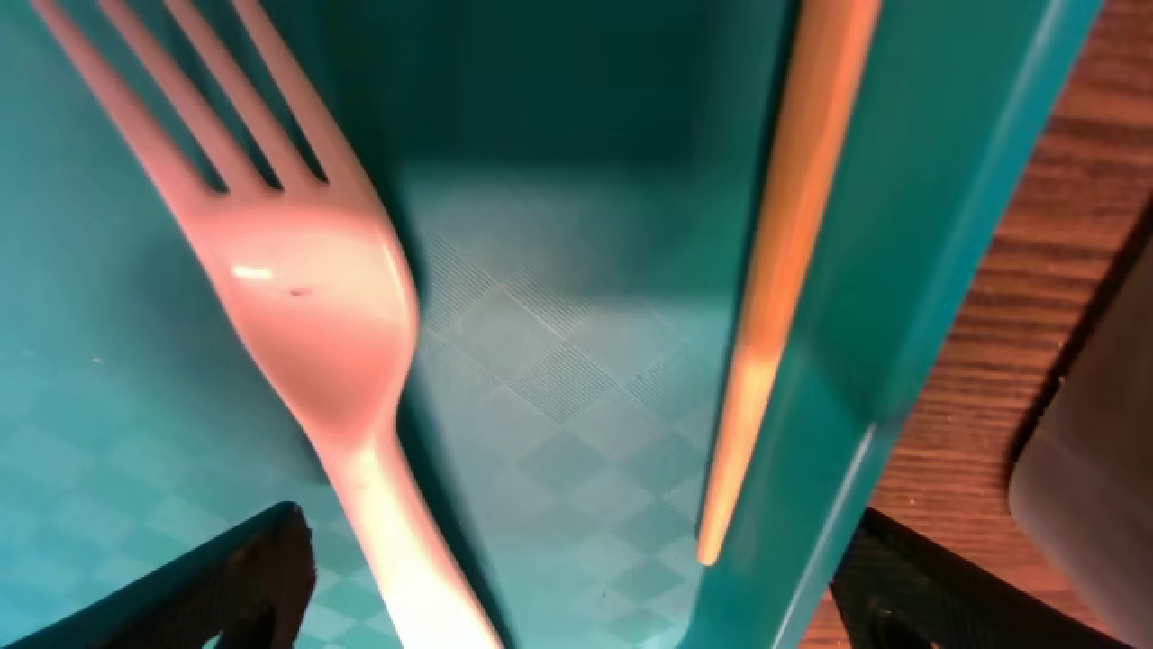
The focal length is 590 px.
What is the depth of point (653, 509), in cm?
10.8
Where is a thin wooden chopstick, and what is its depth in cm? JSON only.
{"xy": [822, 51], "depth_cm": 6.2}
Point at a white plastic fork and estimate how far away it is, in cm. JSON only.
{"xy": [294, 244], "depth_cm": 7.1}
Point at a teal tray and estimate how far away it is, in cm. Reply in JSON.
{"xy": [553, 123], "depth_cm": 6.9}
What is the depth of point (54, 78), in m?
0.067
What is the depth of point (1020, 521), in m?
0.107
